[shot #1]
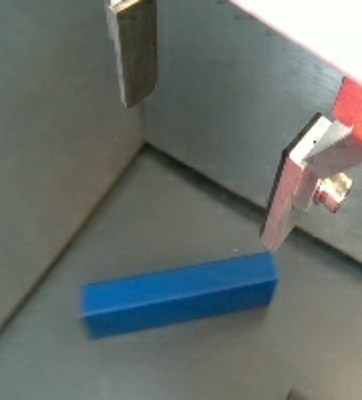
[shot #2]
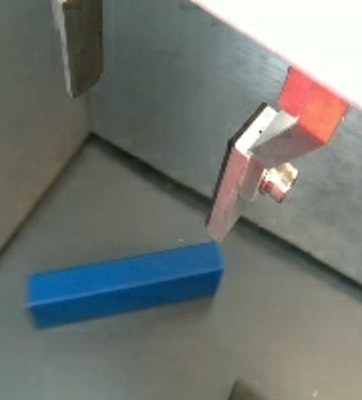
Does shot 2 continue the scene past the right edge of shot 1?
yes
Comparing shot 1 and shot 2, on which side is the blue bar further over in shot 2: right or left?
left
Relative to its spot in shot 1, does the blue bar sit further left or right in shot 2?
left
